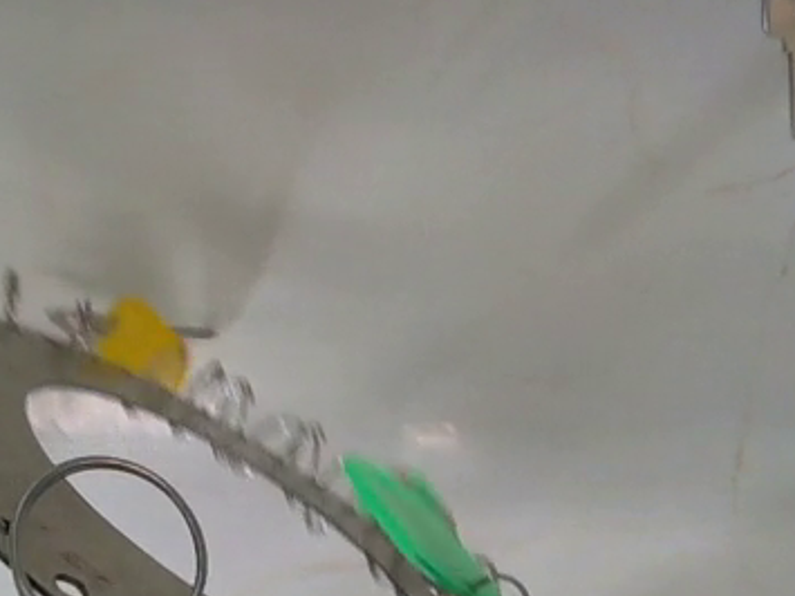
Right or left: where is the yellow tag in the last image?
Left.
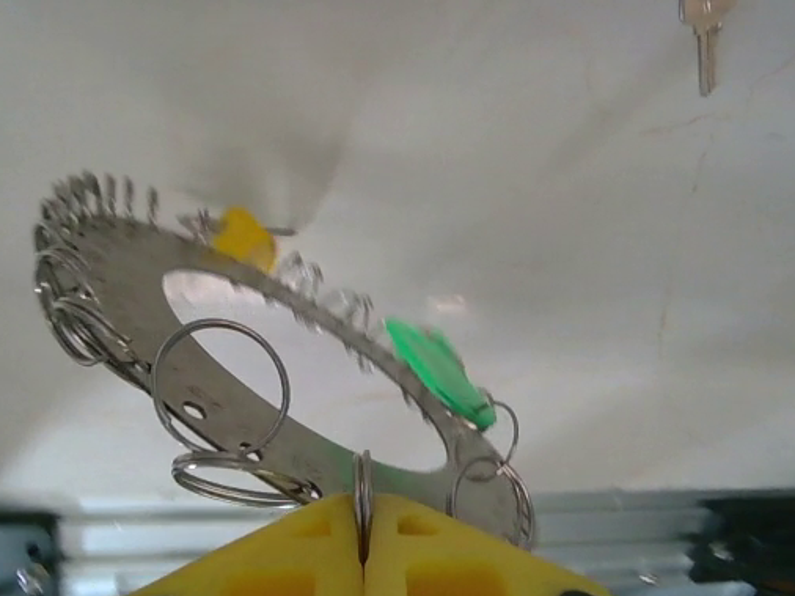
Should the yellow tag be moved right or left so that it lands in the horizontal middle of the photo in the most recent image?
Right.
